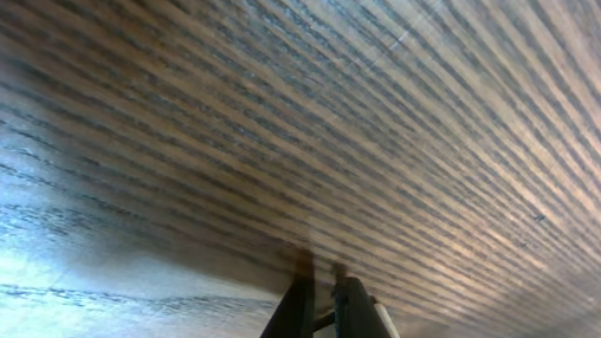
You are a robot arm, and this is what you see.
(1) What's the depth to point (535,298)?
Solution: Approximately 5.1 in.
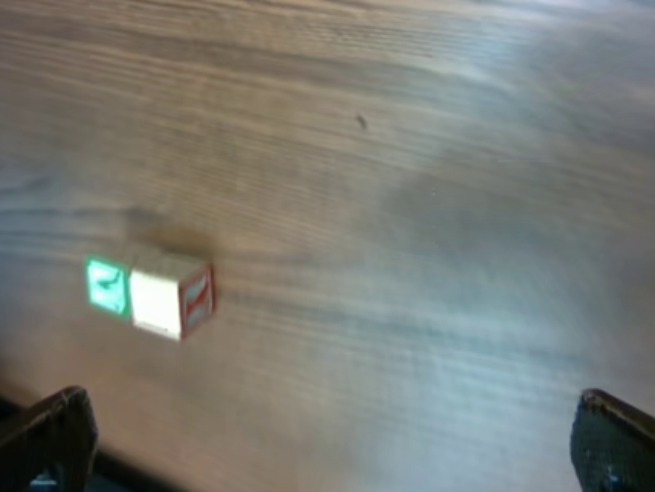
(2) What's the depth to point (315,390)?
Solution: Approximately 10.4 in.
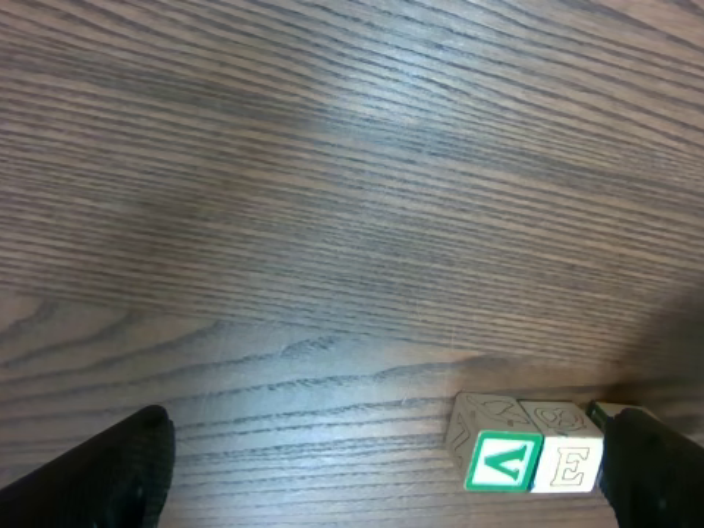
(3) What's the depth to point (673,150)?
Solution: Approximately 7.8 in.
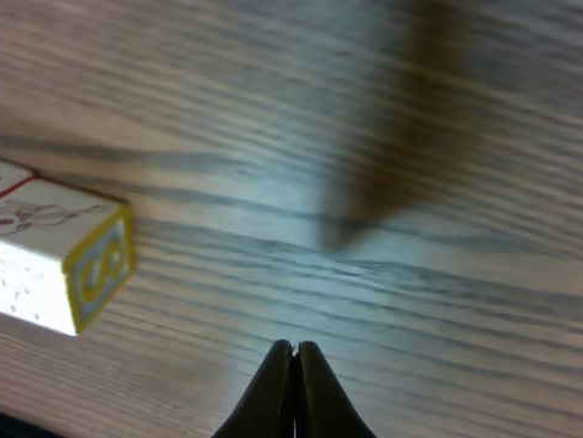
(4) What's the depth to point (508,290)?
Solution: Approximately 4.0 in.
